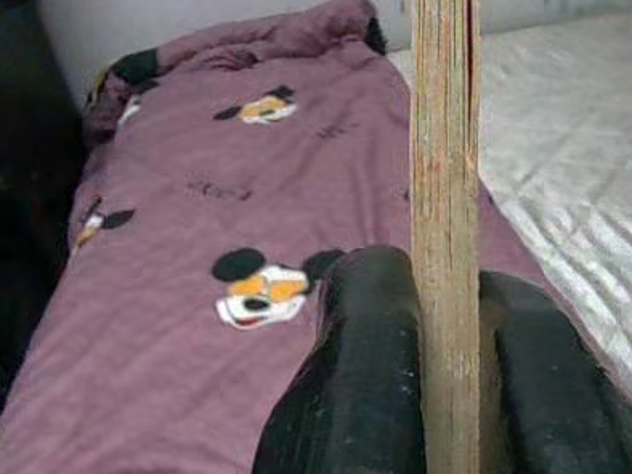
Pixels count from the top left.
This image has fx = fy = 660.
I'd like the distance from the camera to the point at <576, 345>. 7.2 centimetres
Let me know the depth of the point at <97, 200>. 90.6 centimetres
Please tell me the depth of the point at <464, 218> as seen from the camera. 8.6 centimetres
what depth is the point at <175, 207> at 82.6 centimetres
Kindly provide the distance between the point at <464, 218> and the point at <97, 200>. 87.7 centimetres
distance camera the point at <89, 324> 65.0 centimetres
